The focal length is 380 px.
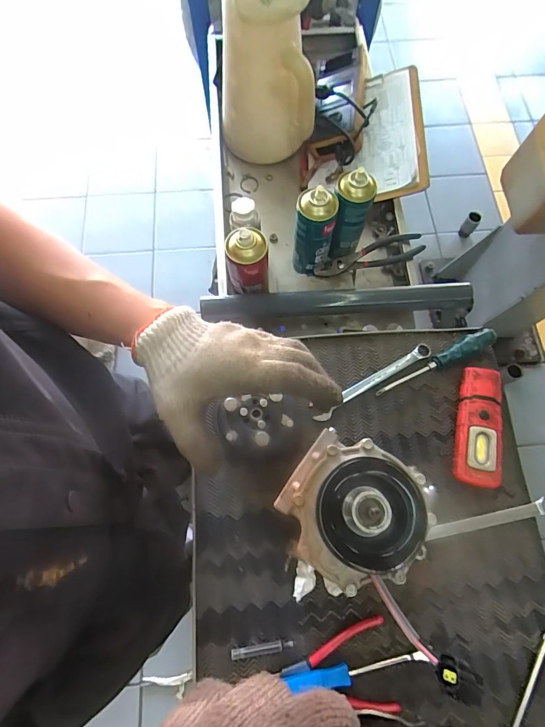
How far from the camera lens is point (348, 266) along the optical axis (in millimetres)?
676

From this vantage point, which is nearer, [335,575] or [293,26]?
[335,575]

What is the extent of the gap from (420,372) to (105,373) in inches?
16.39

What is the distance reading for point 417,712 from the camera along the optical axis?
1.432ft

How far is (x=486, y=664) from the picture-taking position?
450mm

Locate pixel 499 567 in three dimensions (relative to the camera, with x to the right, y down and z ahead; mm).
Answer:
(289, 260, 482)

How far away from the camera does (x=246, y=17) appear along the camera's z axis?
0.548 meters

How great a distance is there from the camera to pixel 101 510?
0.264 m

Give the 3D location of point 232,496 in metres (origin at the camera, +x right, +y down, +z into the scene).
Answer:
(-0.054, 0.179, 0.510)

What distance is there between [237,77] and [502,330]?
1.188m

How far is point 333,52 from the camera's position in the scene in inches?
33.59

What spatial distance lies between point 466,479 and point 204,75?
5.343ft

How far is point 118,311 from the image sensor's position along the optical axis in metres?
0.325

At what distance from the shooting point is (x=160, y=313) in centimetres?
32.8

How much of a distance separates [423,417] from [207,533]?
33.8cm

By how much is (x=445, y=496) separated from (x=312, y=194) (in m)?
0.468

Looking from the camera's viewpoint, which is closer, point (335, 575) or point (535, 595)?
point (335, 575)

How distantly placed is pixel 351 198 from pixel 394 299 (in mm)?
175

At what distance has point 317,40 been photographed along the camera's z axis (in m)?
0.842

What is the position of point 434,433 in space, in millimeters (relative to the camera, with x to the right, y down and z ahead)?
(230, 99, 537)

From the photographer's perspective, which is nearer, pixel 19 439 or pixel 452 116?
pixel 19 439

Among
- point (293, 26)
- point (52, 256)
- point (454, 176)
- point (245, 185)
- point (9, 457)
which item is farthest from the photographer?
point (454, 176)

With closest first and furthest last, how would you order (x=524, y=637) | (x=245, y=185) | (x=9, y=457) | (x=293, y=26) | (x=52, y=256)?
(x=9, y=457) < (x=52, y=256) < (x=524, y=637) < (x=293, y=26) < (x=245, y=185)
